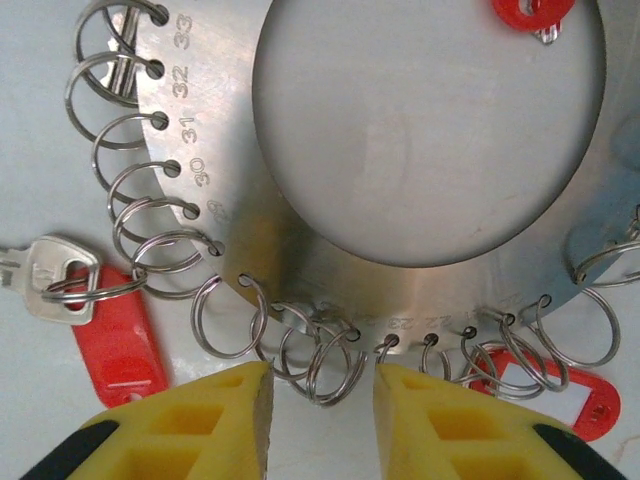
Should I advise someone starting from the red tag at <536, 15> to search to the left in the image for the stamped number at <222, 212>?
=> yes
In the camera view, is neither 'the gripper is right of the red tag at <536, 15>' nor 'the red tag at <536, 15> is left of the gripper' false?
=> no
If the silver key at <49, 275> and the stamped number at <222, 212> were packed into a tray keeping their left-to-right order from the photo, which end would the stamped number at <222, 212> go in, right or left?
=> right
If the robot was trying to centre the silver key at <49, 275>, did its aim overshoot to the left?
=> no
